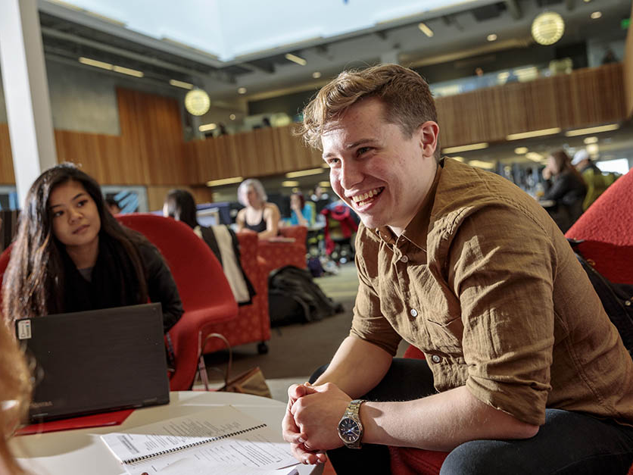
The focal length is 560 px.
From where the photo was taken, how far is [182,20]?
38.4ft

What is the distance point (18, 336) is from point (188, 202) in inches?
111

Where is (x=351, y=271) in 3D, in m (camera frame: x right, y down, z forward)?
(0.63, 0.61, 10.06)

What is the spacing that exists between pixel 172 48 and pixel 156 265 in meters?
10.9

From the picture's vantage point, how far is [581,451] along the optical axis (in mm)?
1024

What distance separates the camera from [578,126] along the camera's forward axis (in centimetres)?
1169

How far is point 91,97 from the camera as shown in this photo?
13313mm

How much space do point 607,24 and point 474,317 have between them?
46.6 ft

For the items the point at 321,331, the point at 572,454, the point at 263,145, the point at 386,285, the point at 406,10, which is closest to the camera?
the point at 572,454

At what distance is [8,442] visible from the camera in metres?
0.43

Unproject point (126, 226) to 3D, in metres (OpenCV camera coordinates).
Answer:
(-0.90, -0.05, 2.66)

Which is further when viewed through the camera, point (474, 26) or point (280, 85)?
point (280, 85)

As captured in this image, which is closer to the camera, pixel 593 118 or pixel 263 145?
pixel 593 118

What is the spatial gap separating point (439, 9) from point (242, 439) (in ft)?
37.6

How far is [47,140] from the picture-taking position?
146 inches

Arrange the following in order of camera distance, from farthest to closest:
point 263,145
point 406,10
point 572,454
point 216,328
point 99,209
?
point 263,145, point 406,10, point 216,328, point 99,209, point 572,454

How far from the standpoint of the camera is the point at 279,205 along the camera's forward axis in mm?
11086

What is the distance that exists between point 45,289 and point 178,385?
1.99 ft

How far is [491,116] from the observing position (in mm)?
12211

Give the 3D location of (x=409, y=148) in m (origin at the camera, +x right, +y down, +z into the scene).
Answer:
(0.20, -0.19, 1.20)

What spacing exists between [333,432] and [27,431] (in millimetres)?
843

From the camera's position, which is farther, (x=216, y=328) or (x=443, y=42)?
(x=443, y=42)

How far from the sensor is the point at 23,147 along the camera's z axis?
369 cm
